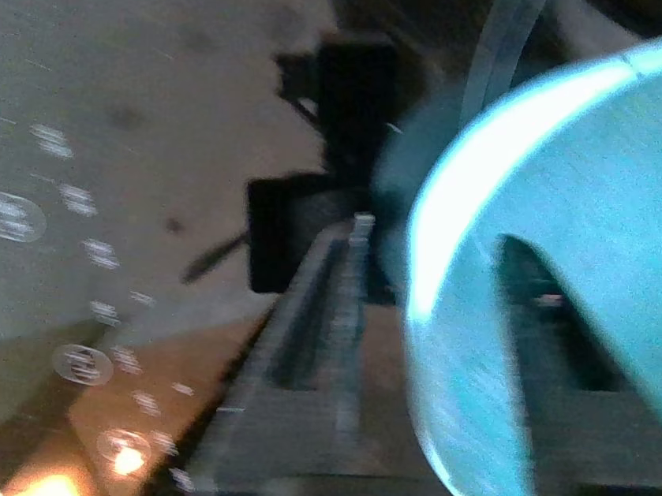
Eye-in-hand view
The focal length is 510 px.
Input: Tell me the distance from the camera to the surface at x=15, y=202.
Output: 6.5 in
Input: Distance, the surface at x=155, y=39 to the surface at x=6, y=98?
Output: 1.8 in
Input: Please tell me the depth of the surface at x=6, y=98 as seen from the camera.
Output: 6.2 in
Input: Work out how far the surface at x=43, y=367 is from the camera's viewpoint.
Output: 7.1 in
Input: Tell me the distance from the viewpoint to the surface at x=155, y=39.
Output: 6.1 in
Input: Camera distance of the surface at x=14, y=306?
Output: 6.8 in
